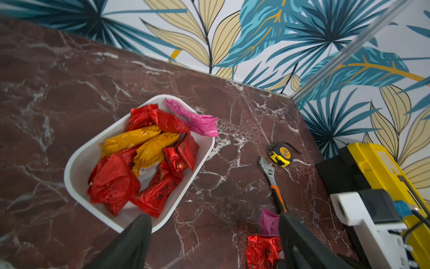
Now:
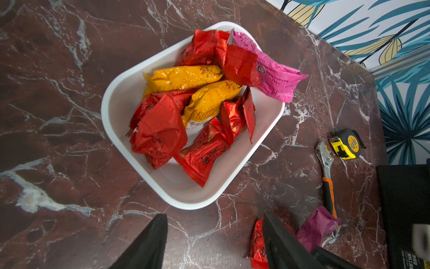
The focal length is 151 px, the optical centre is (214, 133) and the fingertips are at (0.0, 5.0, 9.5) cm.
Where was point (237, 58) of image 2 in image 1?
[164, 119]
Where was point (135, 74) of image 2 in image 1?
[92, 145]
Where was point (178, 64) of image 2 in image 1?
[125, 130]
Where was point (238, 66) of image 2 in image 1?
[166, 123]
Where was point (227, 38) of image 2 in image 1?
[157, 107]
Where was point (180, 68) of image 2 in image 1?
[126, 133]
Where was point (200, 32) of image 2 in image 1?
[134, 110]
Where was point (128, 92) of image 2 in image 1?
[86, 159]
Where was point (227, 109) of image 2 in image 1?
[168, 152]
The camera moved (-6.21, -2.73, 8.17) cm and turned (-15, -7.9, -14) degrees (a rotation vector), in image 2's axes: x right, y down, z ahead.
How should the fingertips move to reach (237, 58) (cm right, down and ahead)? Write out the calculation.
Match in image 1: (164, 119)
Lens distortion: small
With the camera's turn undone = (164, 119) rotated by (15, 7.9, 14) degrees = (193, 69)
Parallax in x = 193 - 237 = -44 px
Pixels from centre = 193 - 214 = -21 px
Depth = (focal length * move right - pixels from centre * move ahead) / parallax = (151 * (-6.21) - (-21) * 8.17) / (-44) = (-937.71 - (-171.57)) / (-44) = -766.14 / (-44) = 17.4 cm
Right of the camera ~ 2.7 cm
Down from the camera ~ -8.1 cm
From the fingertips = (right, down, depth) - fingertips = (2.7, -8.1, 17.4) - (0.0, 5.0, 9.5) = (2.7, -13.1, 7.9) cm
Between the fingers? no
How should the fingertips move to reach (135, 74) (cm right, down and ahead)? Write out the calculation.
Match in image 1: (92, 145)
Lens distortion: small, but non-square pixels can throw off triangulation
Depth by eye ~ 16.3 cm
Right of the camera ~ -8.5 cm
Down from the camera ~ -6.1 cm
From the fingertips = (right, down, depth) - fingertips = (-8.5, -6.1, 16.3) - (0.0, 5.0, 9.5) = (-8.5, -11.1, 6.8) cm
Between the fingers? no
